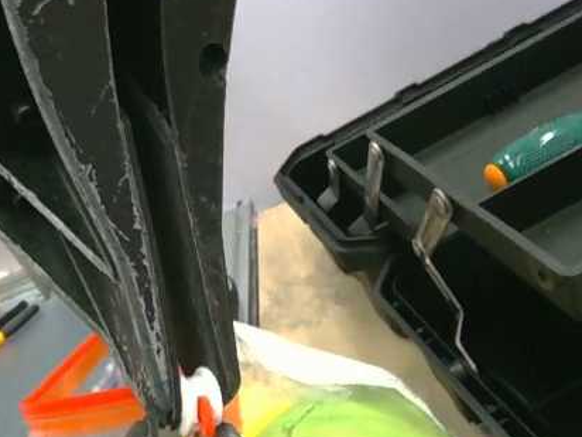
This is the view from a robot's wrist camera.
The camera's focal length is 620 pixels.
1. Okay, pixel 235,267 versus pixel 113,109: which one's closer to the camera? Reply in plain English.
Pixel 113,109 is closer.
2. Which of the two, pixel 178,318 or pixel 493,358, is further from the camera? Reply in plain English.
I think pixel 493,358.
3. Tell me the distance from the viewpoint to pixel 400,105. Reply in plain English.
Roughly 61.1 cm.
4. Pixel 24,362 is how far from the camera? Reply in plain English.
Roughly 68.6 cm.
5. What distance separates pixel 133,239 from the camera? Reply in plain English.
Around 12.6 cm.
6. Next, the distance between pixel 235,267 and pixel 178,318. Reply in plain English.
About 55.4 cm, straight-line.
7. Could you work out the distance between pixel 493,358 and pixel 133,239? Reply in plain English.
My estimate is 30.2 cm.
